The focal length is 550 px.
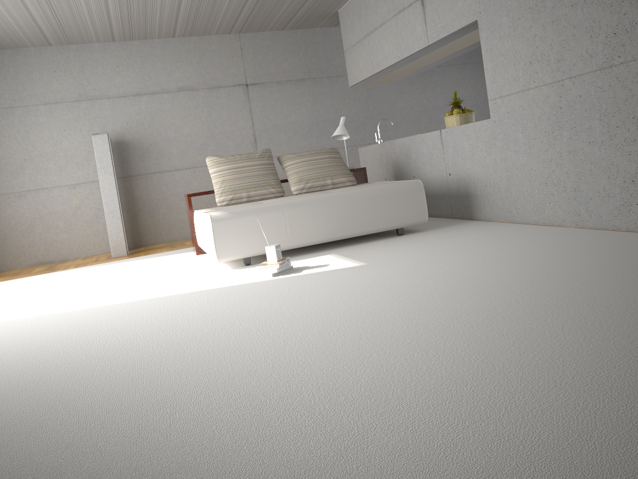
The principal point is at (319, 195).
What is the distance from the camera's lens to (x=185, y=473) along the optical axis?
151cm

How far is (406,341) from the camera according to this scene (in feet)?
7.60

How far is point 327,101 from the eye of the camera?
9.38 metres

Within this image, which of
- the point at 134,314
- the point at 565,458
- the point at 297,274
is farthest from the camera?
the point at 297,274

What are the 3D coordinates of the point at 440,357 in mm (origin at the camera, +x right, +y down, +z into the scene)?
(459, 611, 2085)

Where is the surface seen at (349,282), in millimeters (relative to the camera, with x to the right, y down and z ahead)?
(204, 577, 3640)

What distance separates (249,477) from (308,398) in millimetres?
472

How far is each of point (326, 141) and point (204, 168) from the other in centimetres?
210

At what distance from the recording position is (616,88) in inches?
153

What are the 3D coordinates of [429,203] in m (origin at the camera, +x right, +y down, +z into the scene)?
(1.35, 0.09, 6.70)

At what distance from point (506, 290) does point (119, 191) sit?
21.7 feet

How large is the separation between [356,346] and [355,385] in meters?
0.42

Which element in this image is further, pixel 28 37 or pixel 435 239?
pixel 28 37

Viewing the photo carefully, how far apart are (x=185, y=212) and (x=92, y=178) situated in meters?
1.45

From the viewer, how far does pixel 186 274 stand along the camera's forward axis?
5.07 meters

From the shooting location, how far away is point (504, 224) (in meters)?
5.18

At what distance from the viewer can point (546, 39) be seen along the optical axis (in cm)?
445

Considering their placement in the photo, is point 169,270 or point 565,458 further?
point 169,270

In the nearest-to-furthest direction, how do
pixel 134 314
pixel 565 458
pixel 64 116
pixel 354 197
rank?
pixel 565 458
pixel 134 314
pixel 354 197
pixel 64 116

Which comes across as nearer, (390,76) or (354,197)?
(354,197)

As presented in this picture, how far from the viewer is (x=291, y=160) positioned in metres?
6.59

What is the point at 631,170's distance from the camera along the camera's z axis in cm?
388

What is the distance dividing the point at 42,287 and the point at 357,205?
3.30 metres
